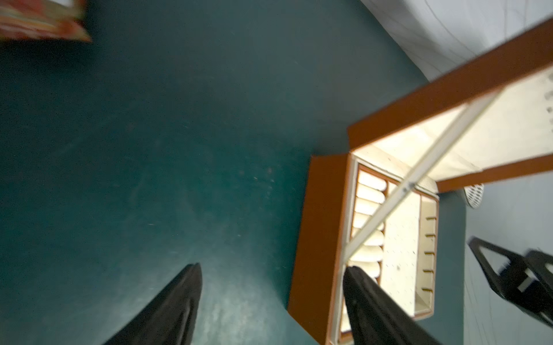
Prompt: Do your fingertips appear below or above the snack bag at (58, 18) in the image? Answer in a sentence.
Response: The fingertips appear below the snack bag at (58, 18) in the image.

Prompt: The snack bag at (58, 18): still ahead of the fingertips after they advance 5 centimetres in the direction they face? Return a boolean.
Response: true

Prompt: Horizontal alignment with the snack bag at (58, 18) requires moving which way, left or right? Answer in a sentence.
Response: To center on the snack bag at (58, 18), the arm must translate left.

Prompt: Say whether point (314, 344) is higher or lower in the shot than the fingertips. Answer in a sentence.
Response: In the shot, point (314, 344) appears lower than the fingertips.

